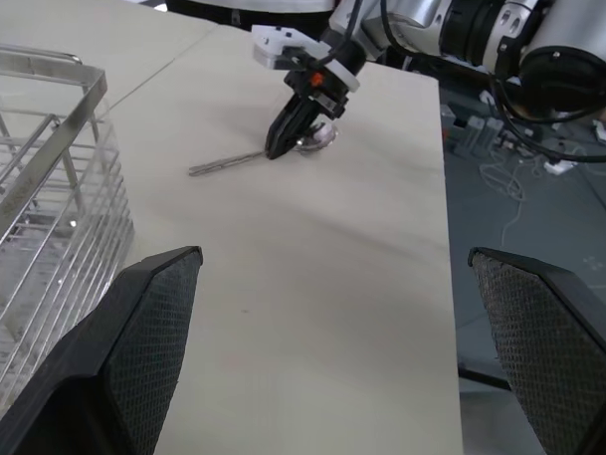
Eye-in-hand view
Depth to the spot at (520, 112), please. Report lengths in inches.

12.9 in

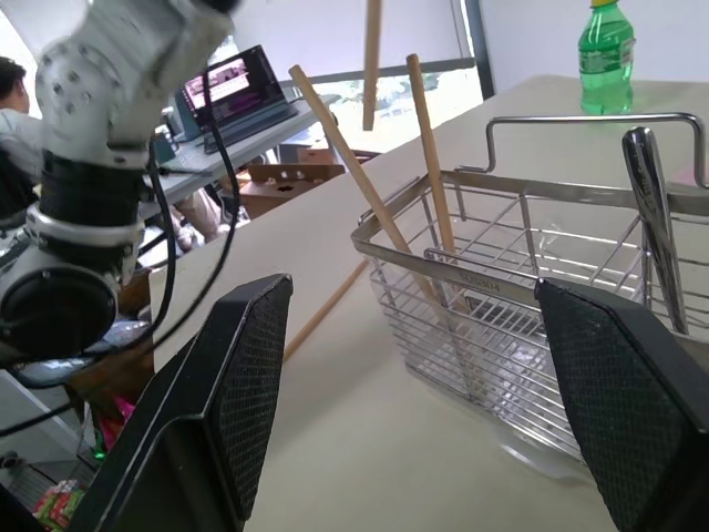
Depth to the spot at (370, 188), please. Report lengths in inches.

10.6 in

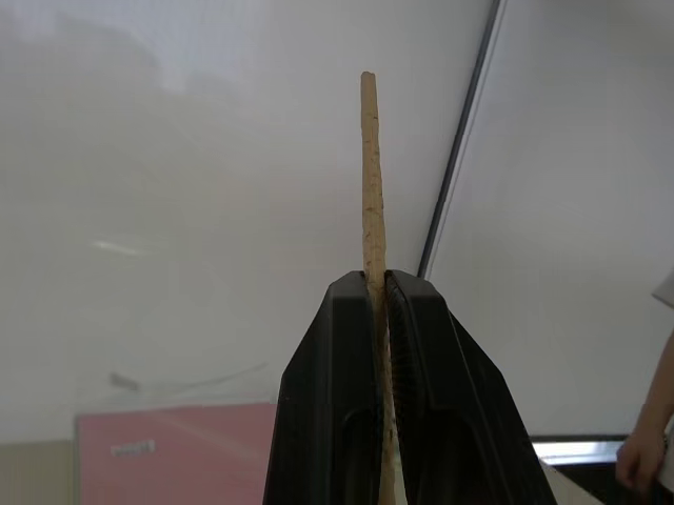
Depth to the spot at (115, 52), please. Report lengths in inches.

19.8 in

